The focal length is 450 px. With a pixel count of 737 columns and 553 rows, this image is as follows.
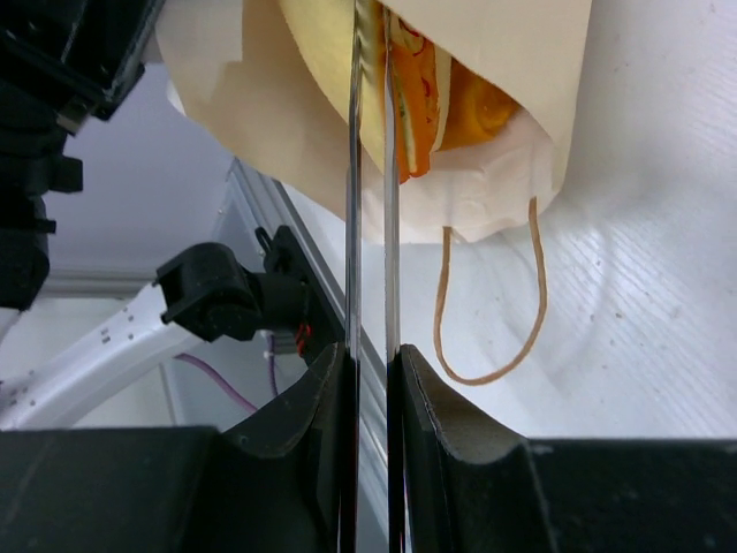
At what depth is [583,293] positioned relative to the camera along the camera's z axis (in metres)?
0.28

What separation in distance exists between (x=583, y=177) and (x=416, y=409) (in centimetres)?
23.9

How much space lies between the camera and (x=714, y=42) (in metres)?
0.23

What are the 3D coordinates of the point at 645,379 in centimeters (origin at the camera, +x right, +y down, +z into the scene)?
(14.8, 5.3, 24.9)

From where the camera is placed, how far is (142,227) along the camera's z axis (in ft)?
2.29

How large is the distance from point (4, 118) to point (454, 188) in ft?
0.81

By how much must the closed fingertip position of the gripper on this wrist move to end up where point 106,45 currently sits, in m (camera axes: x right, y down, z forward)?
(-0.122, -0.126, 0.053)

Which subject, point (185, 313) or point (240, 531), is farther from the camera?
point (185, 313)

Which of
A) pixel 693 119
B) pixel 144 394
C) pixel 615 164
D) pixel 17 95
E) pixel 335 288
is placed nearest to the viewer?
pixel 17 95

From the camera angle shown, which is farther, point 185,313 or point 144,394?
point 144,394

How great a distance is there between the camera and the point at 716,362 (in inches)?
8.81

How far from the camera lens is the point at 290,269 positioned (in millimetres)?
531

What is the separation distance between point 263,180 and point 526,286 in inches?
16.80

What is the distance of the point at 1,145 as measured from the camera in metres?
0.24

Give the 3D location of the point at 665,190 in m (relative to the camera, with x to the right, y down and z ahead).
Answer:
(0.155, -0.050, 0.242)

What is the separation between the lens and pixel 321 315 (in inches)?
18.79

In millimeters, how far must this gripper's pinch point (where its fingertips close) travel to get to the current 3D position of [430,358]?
234

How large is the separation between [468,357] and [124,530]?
1.078 ft

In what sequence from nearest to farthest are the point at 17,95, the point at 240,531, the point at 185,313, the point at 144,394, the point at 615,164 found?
the point at 240,531 < the point at 17,95 < the point at 615,164 < the point at 185,313 < the point at 144,394

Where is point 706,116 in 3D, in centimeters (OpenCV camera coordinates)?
(16.8, -8.5, 22.8)

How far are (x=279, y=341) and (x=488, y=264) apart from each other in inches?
12.52

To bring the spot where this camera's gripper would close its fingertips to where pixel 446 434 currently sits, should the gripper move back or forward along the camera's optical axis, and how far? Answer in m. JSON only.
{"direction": "back", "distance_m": 0.073}

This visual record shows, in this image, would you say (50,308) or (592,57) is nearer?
(592,57)

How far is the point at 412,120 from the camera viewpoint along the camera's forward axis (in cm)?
16.2

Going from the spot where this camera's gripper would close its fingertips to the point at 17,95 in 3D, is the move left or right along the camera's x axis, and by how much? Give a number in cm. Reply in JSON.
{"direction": "left", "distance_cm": 16.7}

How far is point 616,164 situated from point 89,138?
1.969 ft

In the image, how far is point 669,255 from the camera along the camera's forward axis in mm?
240
